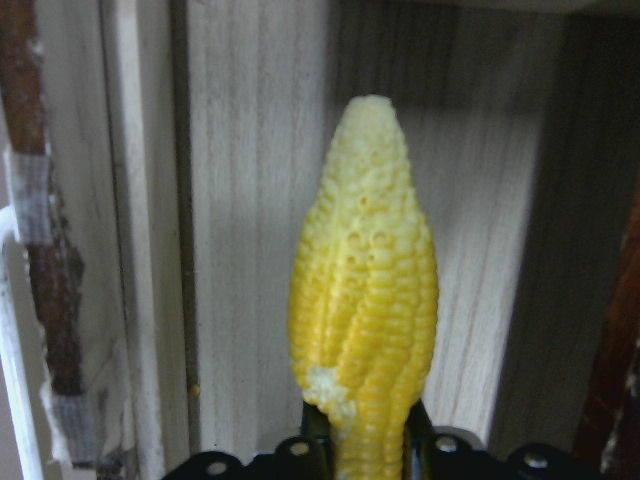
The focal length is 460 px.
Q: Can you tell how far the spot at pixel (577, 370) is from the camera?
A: 20.8 cm
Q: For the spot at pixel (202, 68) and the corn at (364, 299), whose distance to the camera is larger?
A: the spot at pixel (202, 68)
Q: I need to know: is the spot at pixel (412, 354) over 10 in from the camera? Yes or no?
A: no
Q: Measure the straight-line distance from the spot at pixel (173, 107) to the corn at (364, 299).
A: 9.9 cm
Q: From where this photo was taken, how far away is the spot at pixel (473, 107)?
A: 16.9 cm
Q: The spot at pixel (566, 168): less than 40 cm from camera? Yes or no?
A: yes
